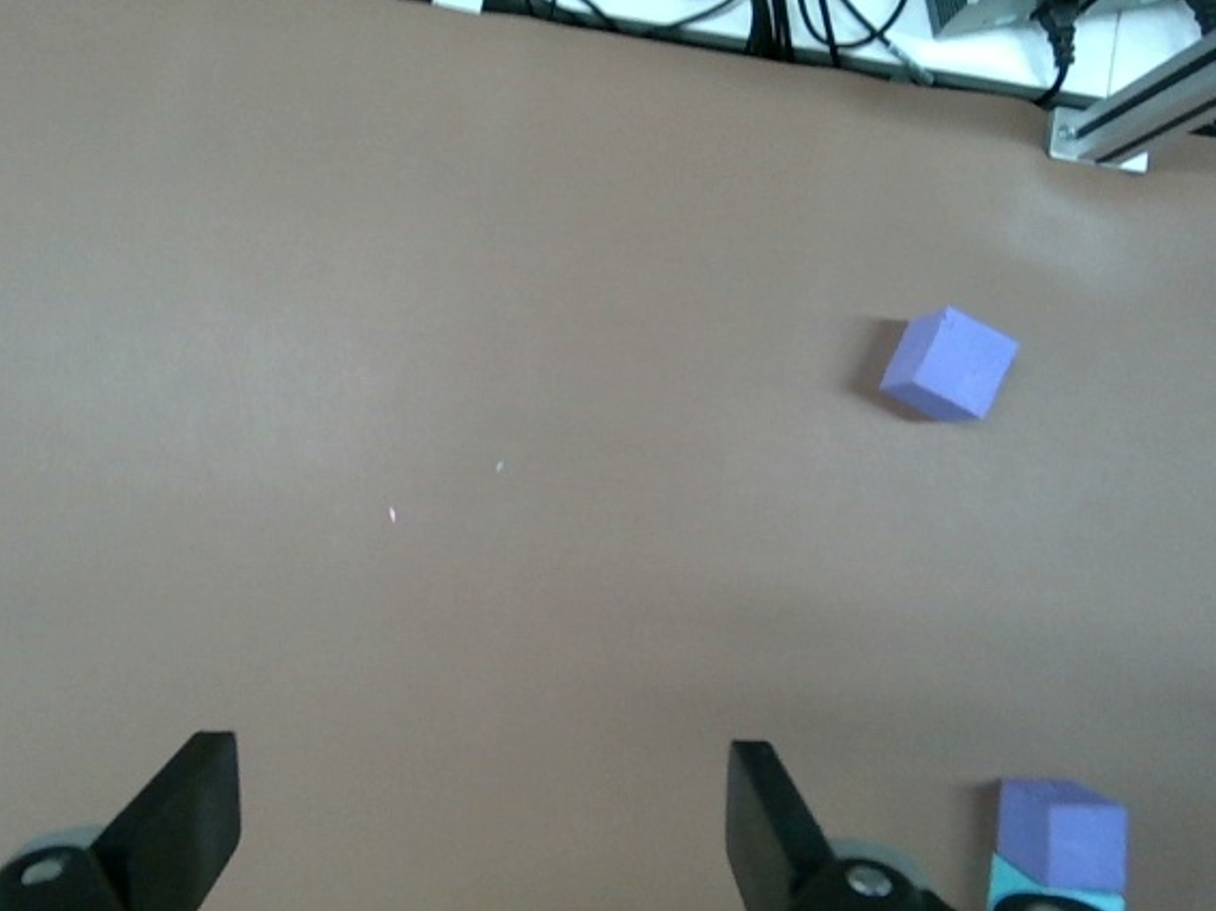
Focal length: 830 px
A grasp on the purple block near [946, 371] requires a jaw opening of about 76 millimetres.
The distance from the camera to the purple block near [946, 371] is 598 millimetres.
